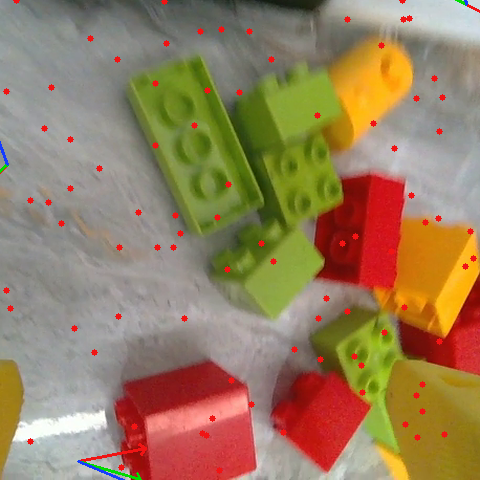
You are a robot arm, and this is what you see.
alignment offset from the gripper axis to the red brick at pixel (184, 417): Left: 6 millimetres, then down: 43 millimetres
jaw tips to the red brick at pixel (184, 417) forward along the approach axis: 26 millimetres
